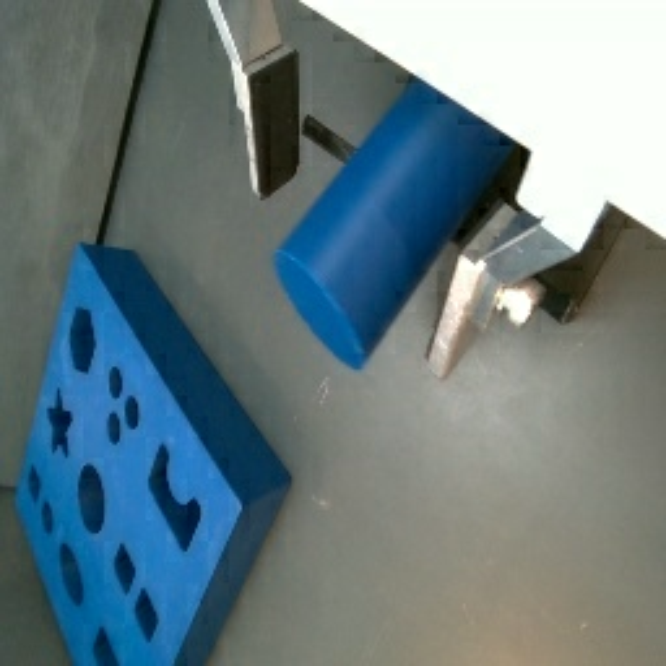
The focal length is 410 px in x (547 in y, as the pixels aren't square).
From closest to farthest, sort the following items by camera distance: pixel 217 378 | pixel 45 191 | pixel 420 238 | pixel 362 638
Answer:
pixel 420 238 → pixel 362 638 → pixel 217 378 → pixel 45 191

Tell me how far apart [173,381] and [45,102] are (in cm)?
23.4

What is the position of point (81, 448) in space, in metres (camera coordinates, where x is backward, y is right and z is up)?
(-0.335, -0.202, -0.070)

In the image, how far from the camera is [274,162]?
5.81 inches

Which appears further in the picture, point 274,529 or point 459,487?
point 274,529

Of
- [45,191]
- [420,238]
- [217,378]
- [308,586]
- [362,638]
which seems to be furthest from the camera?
[45,191]

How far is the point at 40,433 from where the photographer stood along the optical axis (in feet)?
1.231

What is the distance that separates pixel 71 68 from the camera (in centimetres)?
34.6

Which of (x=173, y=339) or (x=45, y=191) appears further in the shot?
(x=45, y=191)

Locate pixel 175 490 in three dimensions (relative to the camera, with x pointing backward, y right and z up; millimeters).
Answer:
(-269, -99, -77)

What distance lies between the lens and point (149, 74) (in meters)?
0.358

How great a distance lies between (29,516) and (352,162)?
0.428 metres

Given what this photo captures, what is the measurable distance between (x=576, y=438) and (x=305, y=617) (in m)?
0.190

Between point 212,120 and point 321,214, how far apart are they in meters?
0.232

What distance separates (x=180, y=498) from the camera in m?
0.267

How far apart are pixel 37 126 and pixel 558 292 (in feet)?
1.373

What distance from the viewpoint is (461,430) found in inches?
8.56

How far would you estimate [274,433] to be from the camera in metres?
0.287

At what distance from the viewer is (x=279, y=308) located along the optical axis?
0.283 metres

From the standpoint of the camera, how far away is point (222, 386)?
30.9 cm

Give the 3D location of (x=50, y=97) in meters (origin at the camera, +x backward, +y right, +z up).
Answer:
(-0.350, -0.238, 0.156)

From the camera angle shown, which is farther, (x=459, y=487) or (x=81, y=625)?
(x=81, y=625)

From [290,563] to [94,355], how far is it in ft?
0.641
